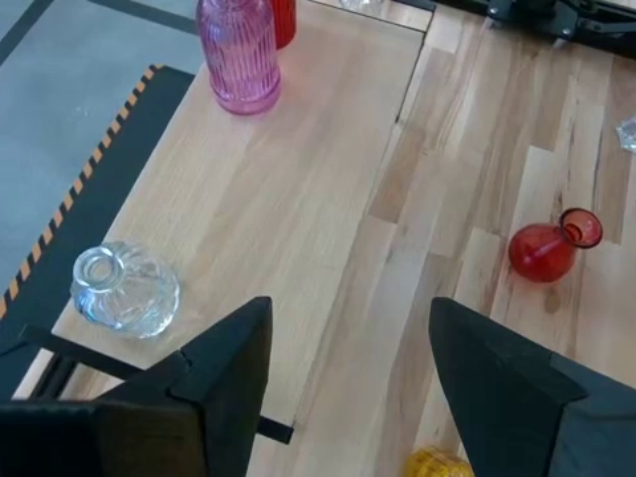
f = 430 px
The round red vase @ (543, 247) is approximately fifty-seven millimetres in width.
The overall length of the round red vase @ (543, 247) works out to one hundred one millimetres.
From the camera's viewpoint, the closer of the yellow vase @ (431, 456) and the pink ribbed vase @ (233, 20) is the pink ribbed vase.
The distance from the camera to the round red vase @ (543, 247) comes out to four hundred fifty-four millimetres.
